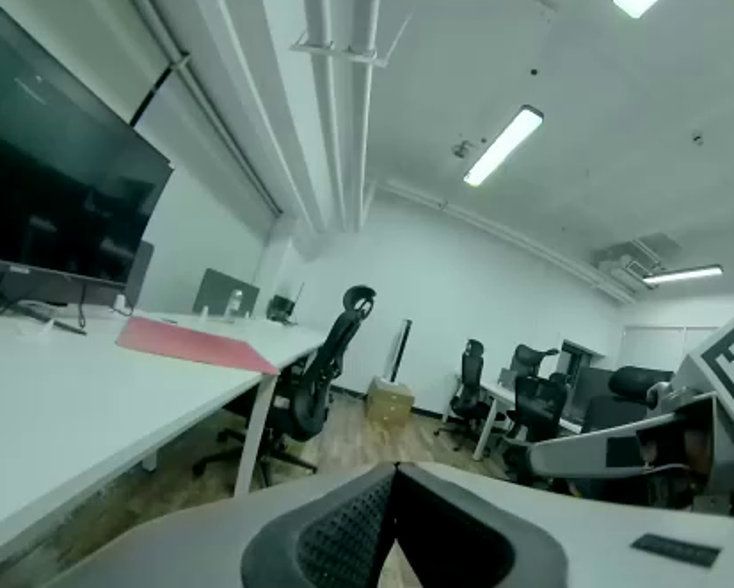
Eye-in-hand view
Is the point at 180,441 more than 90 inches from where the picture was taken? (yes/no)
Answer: no
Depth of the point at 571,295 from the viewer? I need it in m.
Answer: I'd say 3.727 meters.
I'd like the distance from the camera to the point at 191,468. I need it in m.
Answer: It's 1.091 meters away.
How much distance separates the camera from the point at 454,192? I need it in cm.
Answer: Roughly 372.4 centimeters from the viewpoint.
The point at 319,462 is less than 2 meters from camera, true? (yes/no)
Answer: yes
